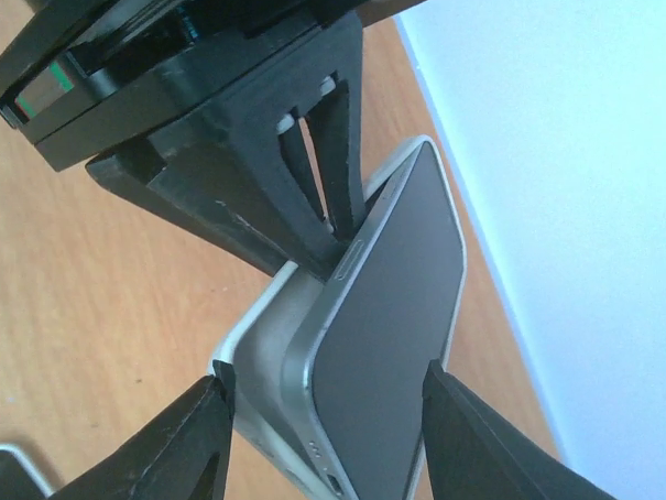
closer one? the surface at (135, 361) / the surface at (483, 33)
(a) the surface at (135, 361)
(b) the surface at (483, 33)
(a) the surface at (135, 361)
How far back from the lens is the surface at (196, 471)?
(a) 11.1 cm
(b) 17.0 cm
(c) 7.3 cm
(c) 7.3 cm
Camera distance of the surface at (171, 189)?
(a) 10.7 cm
(b) 23.5 cm
(a) 10.7 cm
Work out how far the surface at (215, 9) is from the surface at (483, 33).
(a) 91.4 cm
(b) 29.9 cm
(c) 52.3 cm
(d) 159.8 cm
(c) 52.3 cm
Please report the distance between the lens and the surface at (215, 9).
(a) 8.2 cm
(b) 17.8 cm
(c) 3.8 cm
(d) 38.6 cm
(a) 8.2 cm
